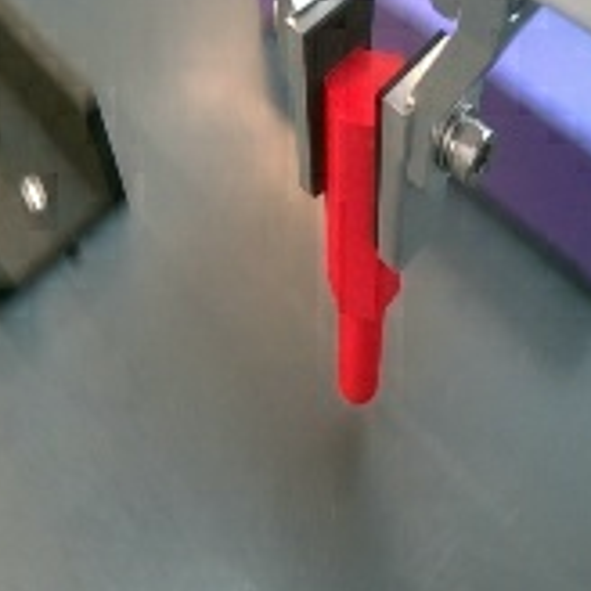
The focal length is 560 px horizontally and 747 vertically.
As the crow flies, the surface at x=495, y=326 to the surface at x=311, y=268 is 83 millimetres.
In this image, the depth of the surface at x=12, y=405 is roughly 231 millimetres.
From the lens, the surface at x=120, y=250 is about 264 millimetres away.
From the lens, the surface at x=218, y=16 is about 341 millimetres away.
